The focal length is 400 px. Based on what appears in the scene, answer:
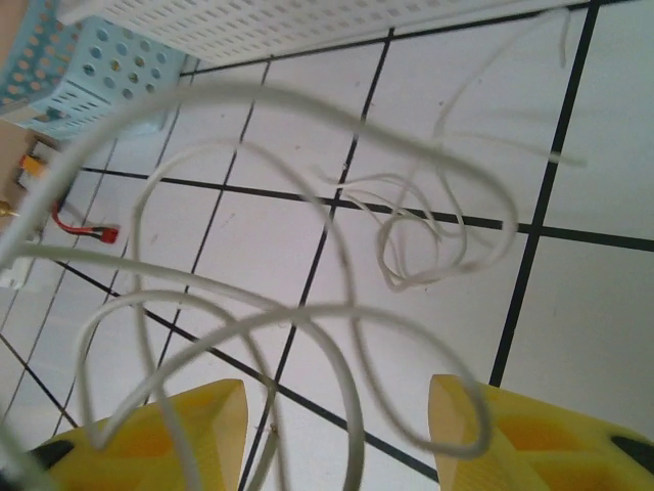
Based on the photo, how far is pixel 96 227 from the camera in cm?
35.4

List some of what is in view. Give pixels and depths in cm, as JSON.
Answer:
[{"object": "knot", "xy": [419, 246], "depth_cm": 18.1}]

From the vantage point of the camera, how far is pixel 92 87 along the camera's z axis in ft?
0.988

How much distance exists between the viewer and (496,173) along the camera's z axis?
0.170m

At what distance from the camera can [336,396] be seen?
18.4 cm

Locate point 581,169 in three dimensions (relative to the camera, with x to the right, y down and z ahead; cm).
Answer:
(9.6, -3.0, 15.1)

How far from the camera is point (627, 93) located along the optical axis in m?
0.149

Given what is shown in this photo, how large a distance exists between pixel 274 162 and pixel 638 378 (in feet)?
0.678

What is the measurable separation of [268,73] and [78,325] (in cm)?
26.4

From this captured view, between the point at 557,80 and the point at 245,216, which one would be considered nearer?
the point at 557,80

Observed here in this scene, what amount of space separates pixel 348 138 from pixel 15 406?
0.392 metres

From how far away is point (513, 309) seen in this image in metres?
0.151

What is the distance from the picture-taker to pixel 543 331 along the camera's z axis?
0.144 m

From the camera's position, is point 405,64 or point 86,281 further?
point 86,281

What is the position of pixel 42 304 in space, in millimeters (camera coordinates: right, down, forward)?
(-284, 54, 399)

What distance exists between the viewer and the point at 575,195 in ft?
0.491

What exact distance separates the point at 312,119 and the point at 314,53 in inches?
2.02

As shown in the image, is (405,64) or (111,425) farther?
(405,64)
